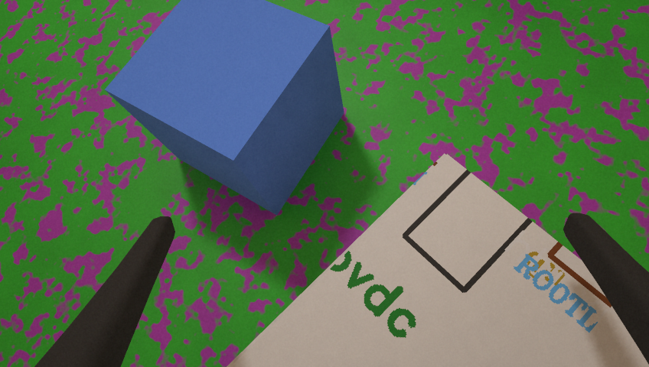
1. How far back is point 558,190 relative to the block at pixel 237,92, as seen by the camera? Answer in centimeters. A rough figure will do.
approx. 3 cm
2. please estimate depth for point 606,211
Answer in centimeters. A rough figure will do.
approx. 14 cm
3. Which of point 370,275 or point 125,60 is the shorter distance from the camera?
point 370,275
